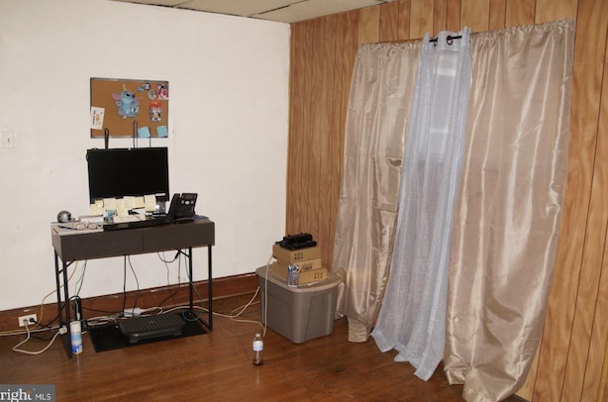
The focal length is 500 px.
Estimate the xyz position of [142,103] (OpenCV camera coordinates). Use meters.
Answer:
(-1.23, -0.74, 3.83)

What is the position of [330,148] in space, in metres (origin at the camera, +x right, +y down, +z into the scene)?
(0.21, -0.43, 4.08)

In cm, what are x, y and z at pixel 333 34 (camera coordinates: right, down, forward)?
(23, -131, 395)

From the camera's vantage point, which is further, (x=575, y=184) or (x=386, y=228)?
(x=386, y=228)

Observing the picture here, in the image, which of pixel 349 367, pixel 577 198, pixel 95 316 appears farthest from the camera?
pixel 95 316

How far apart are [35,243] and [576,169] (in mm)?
3499

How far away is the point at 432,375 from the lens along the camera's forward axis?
3168mm

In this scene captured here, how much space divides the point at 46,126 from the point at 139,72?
772mm

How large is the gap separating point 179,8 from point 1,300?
2504 mm

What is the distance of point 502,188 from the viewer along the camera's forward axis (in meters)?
2.79

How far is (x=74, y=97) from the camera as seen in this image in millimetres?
3598

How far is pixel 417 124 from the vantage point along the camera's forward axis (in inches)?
128

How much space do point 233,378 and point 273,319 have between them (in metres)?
0.73

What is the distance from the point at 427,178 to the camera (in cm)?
320

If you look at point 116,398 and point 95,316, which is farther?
point 95,316

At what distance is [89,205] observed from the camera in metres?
3.72

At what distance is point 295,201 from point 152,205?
4.33 ft

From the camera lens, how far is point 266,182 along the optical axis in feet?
15.0

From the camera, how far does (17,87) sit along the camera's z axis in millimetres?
3399

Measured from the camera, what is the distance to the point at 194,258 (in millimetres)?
4261

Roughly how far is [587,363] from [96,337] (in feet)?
10.1

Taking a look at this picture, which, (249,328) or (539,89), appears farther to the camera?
(249,328)

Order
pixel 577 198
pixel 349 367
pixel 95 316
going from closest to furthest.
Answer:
pixel 577 198 → pixel 349 367 → pixel 95 316
